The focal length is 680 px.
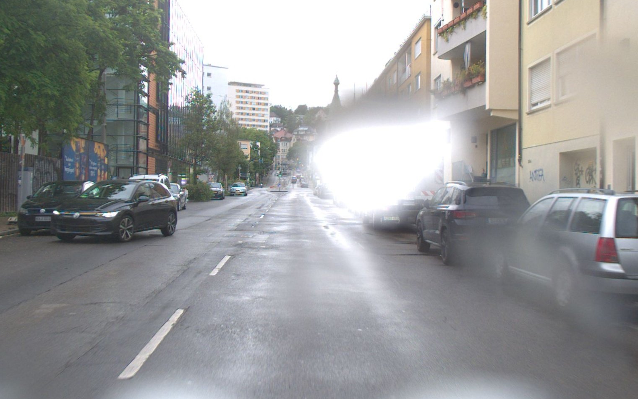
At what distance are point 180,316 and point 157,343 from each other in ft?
4.47

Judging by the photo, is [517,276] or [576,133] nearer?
[517,276]

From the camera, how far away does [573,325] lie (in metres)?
7.59

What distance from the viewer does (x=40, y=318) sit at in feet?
24.7

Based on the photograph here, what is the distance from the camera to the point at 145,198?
16.8 metres

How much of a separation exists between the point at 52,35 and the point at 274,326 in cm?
1696

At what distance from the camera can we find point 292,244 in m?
16.4

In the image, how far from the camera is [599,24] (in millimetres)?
17676

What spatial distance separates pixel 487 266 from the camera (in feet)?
43.2

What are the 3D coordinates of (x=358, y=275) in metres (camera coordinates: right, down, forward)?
(0.67, 1.22, 11.46)

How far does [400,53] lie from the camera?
2746 inches

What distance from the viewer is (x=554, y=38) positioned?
20.7m

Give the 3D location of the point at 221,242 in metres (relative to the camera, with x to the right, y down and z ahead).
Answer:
(-2.35, 1.00, 16.32)

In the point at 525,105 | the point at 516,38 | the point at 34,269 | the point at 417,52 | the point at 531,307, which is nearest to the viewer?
the point at 531,307

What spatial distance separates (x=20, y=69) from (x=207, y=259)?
35.8 feet

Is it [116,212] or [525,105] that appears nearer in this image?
[116,212]

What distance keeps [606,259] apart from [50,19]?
1840 cm

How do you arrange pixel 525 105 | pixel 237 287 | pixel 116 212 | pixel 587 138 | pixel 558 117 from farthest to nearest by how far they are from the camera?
pixel 525 105 > pixel 558 117 > pixel 587 138 > pixel 116 212 > pixel 237 287

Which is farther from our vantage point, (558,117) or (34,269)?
(558,117)

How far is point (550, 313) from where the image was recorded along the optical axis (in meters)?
8.20

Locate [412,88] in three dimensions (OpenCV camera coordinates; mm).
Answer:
(8554, -9654, 61744)

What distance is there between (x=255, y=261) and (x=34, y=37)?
37.7 ft

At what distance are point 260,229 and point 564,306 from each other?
44.9 feet
